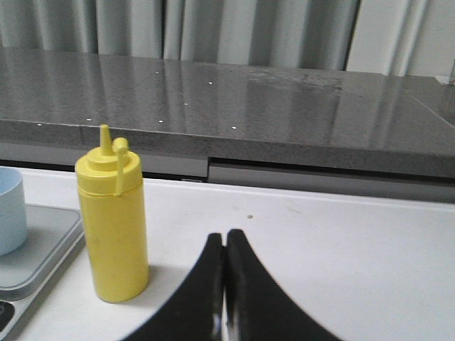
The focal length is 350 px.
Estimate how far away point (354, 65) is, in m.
1.101
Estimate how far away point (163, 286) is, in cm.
41.2
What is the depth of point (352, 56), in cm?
109.1
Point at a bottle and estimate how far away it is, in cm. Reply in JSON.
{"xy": [108, 172], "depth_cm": 32.3}
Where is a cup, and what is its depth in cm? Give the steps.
Pixel: (13, 216)
Endpoints: (13, 168), (13, 250)
Size in the image = 250 - 168 = 82 px
Physical size ≈ 9.3 cm
Distance = focal length × physical size / size in the image = 350 × 9.3 / 82 = 39.7 cm
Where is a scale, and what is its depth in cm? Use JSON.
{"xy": [55, 230], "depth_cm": 44.4}
